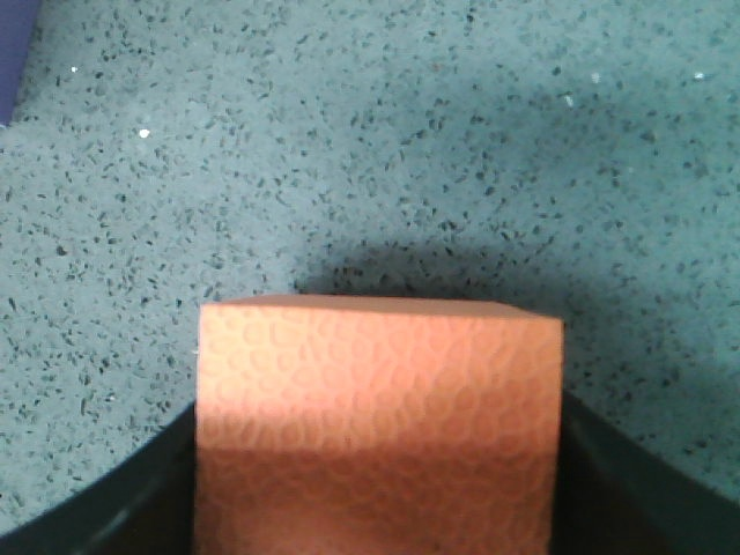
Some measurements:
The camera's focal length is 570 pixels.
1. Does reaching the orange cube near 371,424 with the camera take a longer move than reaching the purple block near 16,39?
No.
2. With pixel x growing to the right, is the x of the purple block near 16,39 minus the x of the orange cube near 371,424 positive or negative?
Negative.
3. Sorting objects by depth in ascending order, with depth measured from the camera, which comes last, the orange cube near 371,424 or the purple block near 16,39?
The purple block.
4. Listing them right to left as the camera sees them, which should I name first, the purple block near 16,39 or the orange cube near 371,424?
The orange cube.
